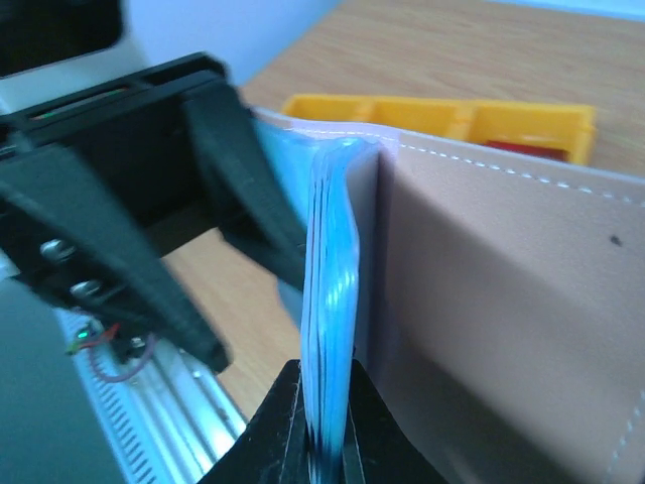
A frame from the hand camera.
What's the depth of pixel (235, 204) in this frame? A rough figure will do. 15 centimeters
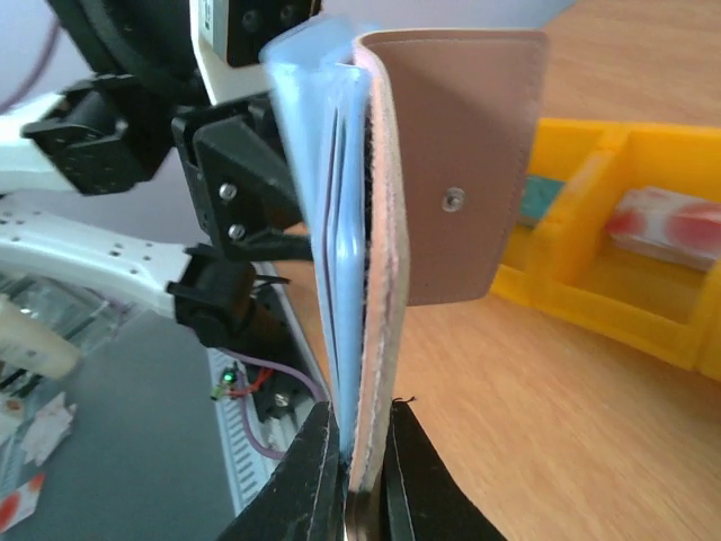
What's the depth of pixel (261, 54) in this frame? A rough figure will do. 19 centimeters
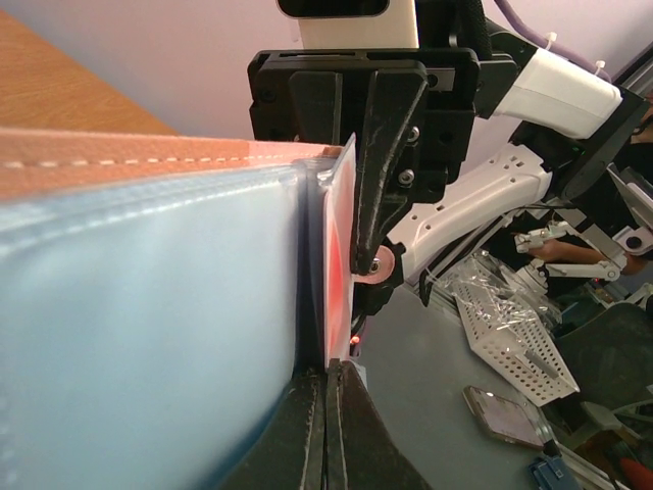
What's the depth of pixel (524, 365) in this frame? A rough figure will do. 72 centimeters
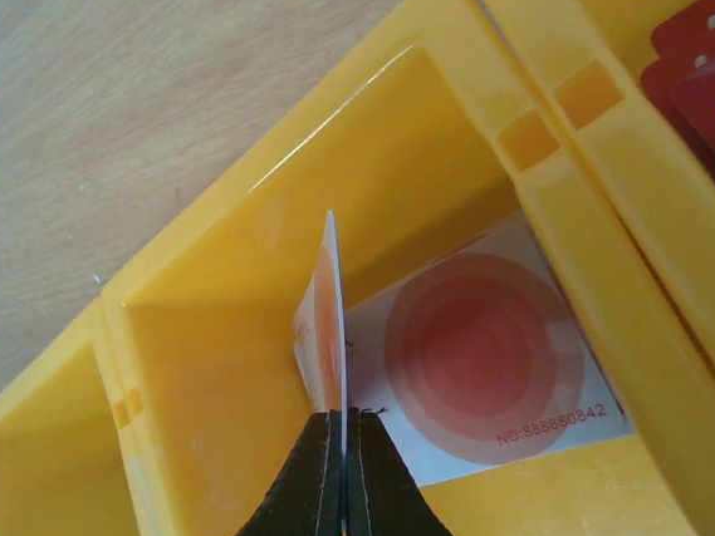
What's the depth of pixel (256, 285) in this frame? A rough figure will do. 14 centimeters
